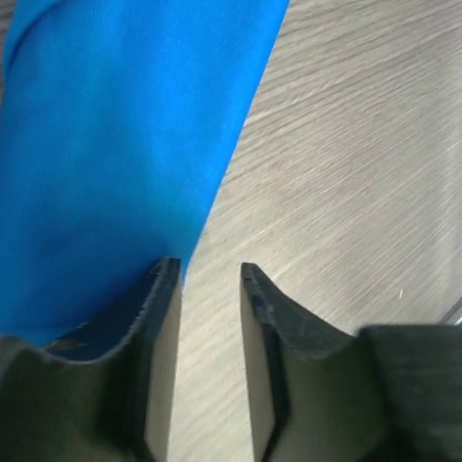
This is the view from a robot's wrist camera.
### Would you say the cloth seen at [133, 68] is less than 20 centimetres from the gripper's fingertips? Return a boolean.
true

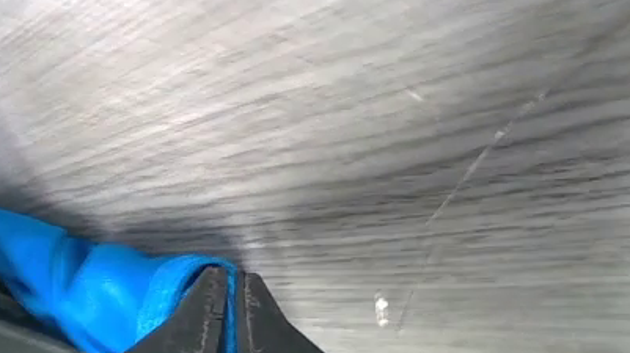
### Would you say the cloth seen at [106, 292] is less than 6 centimetres from the gripper's fingertips? Return a boolean.
true

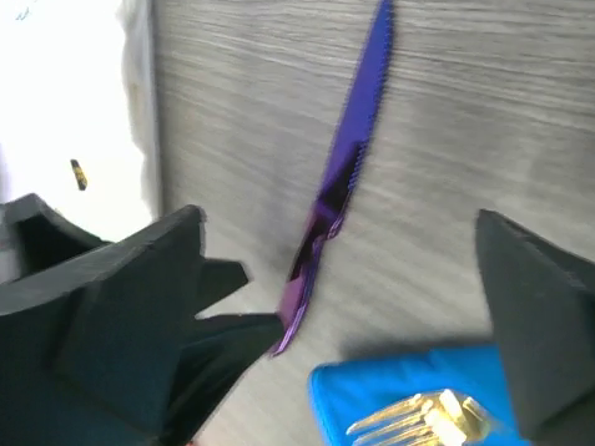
### Would you say the napkin seen at [348, 391] is less than 7 centimetres from the gripper's fingertips? Return a boolean.
false

